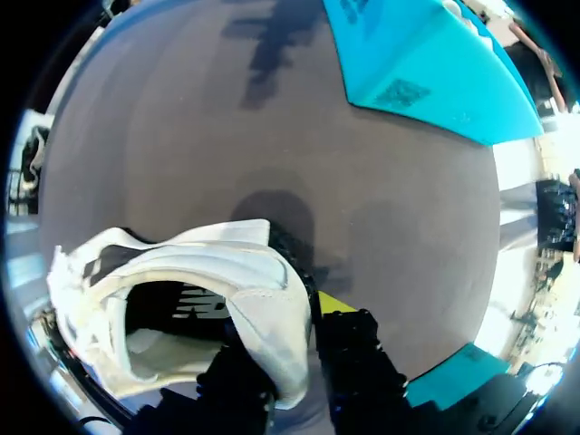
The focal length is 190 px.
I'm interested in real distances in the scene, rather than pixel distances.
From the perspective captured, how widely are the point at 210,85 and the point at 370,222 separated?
0.688 feet

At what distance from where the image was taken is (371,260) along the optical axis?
0.566 ft

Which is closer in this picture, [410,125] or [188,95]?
[188,95]

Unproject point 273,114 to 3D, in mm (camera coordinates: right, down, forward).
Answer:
(-27, -97, 151)

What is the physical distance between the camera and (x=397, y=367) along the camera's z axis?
19.3cm

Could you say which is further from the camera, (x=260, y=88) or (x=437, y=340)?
(x=437, y=340)

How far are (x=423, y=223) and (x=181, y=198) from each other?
244 millimetres

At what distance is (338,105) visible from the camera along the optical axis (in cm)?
16.0

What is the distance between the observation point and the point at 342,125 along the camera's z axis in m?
0.16

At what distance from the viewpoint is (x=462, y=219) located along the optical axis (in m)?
0.19

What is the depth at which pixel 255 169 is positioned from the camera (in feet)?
0.50

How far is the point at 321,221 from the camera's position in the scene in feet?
0.53

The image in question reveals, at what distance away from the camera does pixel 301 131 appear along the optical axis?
15.6 cm

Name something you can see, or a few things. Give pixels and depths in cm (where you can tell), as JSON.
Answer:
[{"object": "padded heel collar", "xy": [273, 300], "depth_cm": 6.7}, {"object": "insole", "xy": [155, 348]}]

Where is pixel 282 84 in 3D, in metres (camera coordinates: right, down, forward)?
(-0.020, -0.135, 0.150)

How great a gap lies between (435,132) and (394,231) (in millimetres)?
146

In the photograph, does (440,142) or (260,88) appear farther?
(440,142)

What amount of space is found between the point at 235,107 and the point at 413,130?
0.19 m
